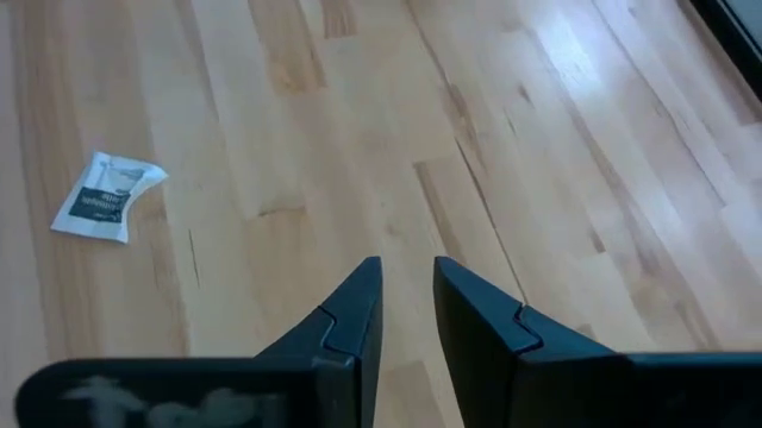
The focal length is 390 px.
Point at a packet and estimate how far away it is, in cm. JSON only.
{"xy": [117, 177], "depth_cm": 25.2}
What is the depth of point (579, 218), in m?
0.315
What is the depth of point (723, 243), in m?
0.334
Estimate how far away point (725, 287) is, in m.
0.319
